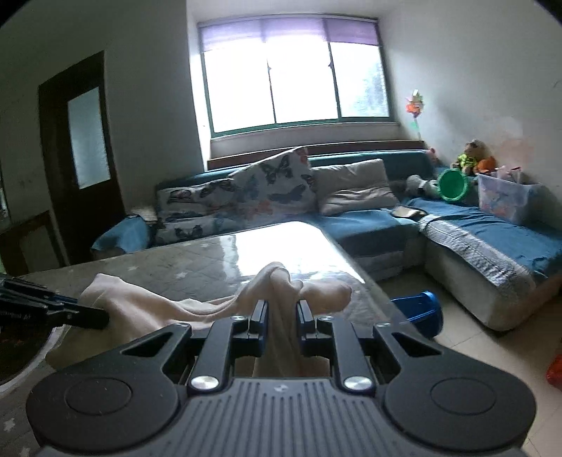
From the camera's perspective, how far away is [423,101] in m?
1.99

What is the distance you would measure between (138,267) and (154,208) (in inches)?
60.85

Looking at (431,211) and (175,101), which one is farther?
(175,101)

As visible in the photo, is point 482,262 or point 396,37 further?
point 396,37

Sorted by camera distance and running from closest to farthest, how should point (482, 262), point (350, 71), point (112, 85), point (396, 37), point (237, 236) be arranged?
point (237, 236), point (482, 262), point (112, 85), point (396, 37), point (350, 71)

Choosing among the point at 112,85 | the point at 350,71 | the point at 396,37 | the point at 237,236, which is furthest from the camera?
the point at 350,71

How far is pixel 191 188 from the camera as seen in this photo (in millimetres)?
1795

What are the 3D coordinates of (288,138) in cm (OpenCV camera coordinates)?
(7.0, -105.9, 248.7)

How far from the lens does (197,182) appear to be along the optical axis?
1892mm

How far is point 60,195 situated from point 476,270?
331.7 centimetres

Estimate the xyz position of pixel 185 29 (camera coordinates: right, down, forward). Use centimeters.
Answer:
(-78.7, -175.8, 149.5)

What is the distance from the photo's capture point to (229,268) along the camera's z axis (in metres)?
0.42

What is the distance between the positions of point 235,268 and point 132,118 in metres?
2.05

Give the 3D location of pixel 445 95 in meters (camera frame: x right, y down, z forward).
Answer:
(1.414, -1.271, 1.649)

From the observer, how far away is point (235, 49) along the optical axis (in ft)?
7.21

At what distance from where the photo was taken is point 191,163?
1.95m

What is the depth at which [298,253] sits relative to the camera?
0.43 metres

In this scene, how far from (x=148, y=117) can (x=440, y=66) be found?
2.51m

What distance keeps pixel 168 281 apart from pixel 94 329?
214 mm

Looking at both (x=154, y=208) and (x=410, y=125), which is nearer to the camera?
(x=154, y=208)

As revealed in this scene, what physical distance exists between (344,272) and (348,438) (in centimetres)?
32.7

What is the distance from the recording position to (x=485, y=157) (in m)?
1.44

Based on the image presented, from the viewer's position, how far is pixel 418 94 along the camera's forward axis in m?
1.79
